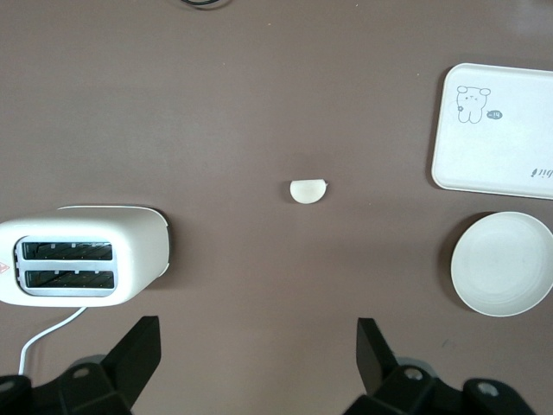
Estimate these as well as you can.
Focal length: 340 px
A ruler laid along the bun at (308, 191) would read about six centimetres.
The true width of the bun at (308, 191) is four centimetres.
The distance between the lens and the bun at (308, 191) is sixty centimetres.
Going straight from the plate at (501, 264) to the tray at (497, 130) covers twenty-five centimetres.
